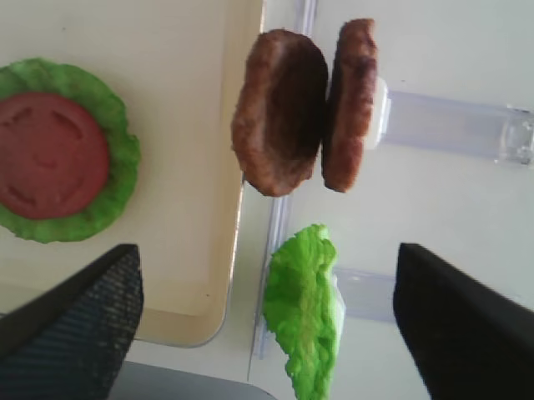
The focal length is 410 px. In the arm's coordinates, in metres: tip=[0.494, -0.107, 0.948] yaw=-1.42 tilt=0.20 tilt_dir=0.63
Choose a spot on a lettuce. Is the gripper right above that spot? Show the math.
Lettuce: at (34, 74)
Spot straight below the gripper: (284, 194)
Gap right in the picture ≈ -0.160 m
Gap up in the picture ≈ 0.066 m
Picture right, in the arm's axes = (cos(yaw), sin(yaw)) = (cos(-1.42), sin(-1.42)) = (0.150, -0.989)
Picture up, in the arm's axes = (-sin(yaw), cos(yaw)) = (0.989, 0.150)
Move = gap right * picture right + gap up * picture up = -0.160 * (0.150, -0.989) + 0.066 * (0.989, 0.150) = (0.041, 0.168) m
New position = tip + move = (0.494, -0.107) + (0.041, 0.168) = (0.535, 0.061) m
Distance to move = sqrt(0.041^2 + 0.168^2) = 0.173 m
Lined up (within 0.02 m)? 0.173 >= 0.02, so no
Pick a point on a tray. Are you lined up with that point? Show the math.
Tray: at (171, 56)
Spot straight below the gripper: (284, 194)
Gap right in the picture ≈ -0.079 m
Gap up in the picture ≈ 0.080 m
Picture right, in the arm's axes = (cos(yaw), sin(yaw)) = (cos(-1.42), sin(-1.42)) = (0.150, -0.989)
Picture up, in the arm's axes = (-sin(yaw), cos(yaw)) = (0.989, 0.150)
Move = gap right * picture right + gap up * picture up = -0.079 * (0.150, -0.989) + 0.080 * (0.989, 0.150) = (0.067, 0.090) m
New position = tip + move = (0.494, -0.107) + (0.067, 0.090) = (0.561, -0.017) m
Distance to move = sqrt(0.067^2 + 0.090^2) = 0.112 m
Lined up (within 0.02 m)? 0.112 >= 0.02, so no
